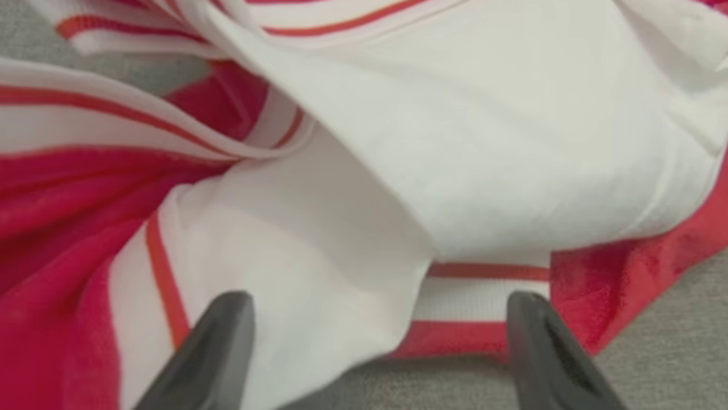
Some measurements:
- Distance of the point at (330, 256) from the lens? Tell me briefly.
- Approximately 12.4 cm.
- The point at (624, 389) vs the point at (127, 14), which is nearer the lens? Tell me briefly.
- The point at (127, 14) is closest.
- I need the depth offset of the point at (689, 173) relative to the point at (313, 284), please. Tell me briefly.
- Roughly 4.1 cm farther from the camera.
- How far from the camera would you say the point at (335, 271) is? Tell me briefly.
- It's 12.3 cm away.
- Check whether the distance from the camera to the point at (479, 404) exceeds 23 cm.
- Nope
- Taking depth into account, what's the distance between the point at (624, 389) and the point at (479, 404)? Tell me briefly.
- My estimate is 4.1 cm.
